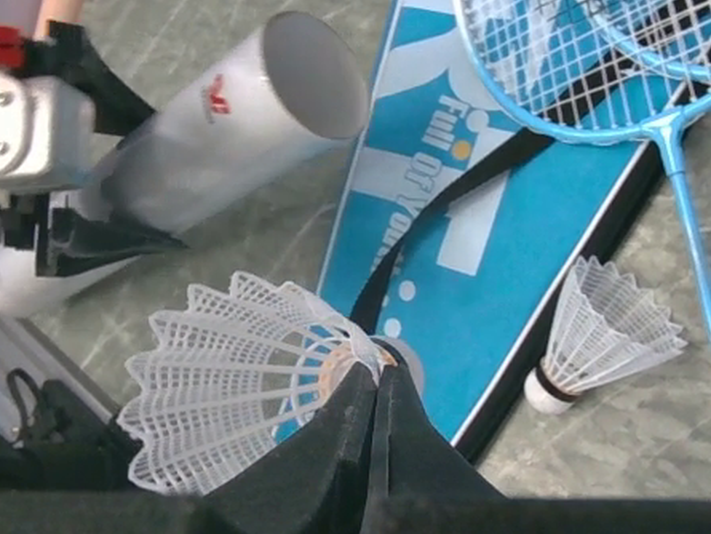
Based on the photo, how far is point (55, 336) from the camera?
62.2cm

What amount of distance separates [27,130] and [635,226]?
282mm

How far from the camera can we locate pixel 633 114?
0.339m

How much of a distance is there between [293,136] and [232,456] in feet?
0.613

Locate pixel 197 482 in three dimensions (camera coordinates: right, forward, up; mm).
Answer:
(-36, 161, -50)

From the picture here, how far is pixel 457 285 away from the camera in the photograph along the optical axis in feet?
1.270

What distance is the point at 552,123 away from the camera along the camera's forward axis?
1.177 feet

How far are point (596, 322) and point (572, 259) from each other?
6.0cm

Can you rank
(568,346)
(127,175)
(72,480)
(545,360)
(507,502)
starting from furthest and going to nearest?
(72,480) → (127,175) → (545,360) → (568,346) → (507,502)

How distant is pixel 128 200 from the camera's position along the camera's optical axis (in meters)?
0.394

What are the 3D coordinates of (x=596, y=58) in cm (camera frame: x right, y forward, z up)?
(12.6, 35.5, 10.9)

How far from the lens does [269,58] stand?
312 mm

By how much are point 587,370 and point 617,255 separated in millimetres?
69

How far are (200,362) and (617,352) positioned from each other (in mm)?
204

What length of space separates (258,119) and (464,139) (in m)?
0.132

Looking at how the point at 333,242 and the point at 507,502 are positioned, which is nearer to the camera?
the point at 507,502

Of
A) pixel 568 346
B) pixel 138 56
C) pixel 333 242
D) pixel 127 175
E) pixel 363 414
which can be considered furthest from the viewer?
pixel 138 56

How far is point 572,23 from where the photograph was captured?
1.185 feet

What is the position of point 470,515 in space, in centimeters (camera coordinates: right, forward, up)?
(0.5, 3.2, -1.2)

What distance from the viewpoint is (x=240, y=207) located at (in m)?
0.508

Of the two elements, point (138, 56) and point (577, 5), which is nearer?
point (577, 5)

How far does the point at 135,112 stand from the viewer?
0.403 metres

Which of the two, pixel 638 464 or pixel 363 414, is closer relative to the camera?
pixel 363 414
